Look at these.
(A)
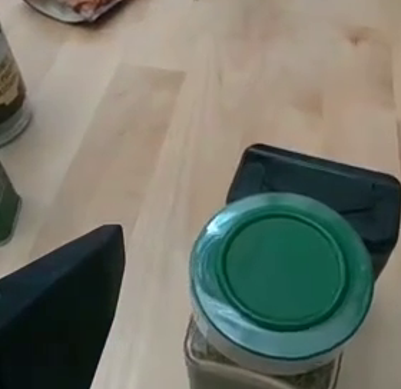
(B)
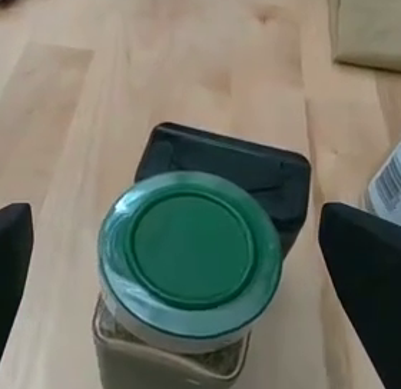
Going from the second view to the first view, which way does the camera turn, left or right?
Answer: left
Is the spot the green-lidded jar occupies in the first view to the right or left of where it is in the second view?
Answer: right
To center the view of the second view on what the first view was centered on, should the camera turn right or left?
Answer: left
